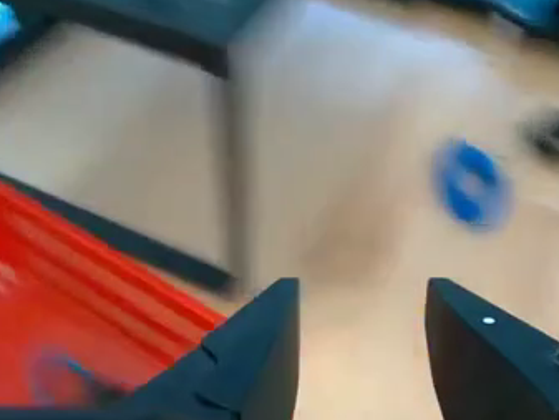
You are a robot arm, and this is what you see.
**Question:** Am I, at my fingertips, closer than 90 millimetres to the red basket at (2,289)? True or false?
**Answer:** False.

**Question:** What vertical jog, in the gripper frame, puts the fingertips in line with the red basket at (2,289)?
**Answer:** Down by 73 millimetres.

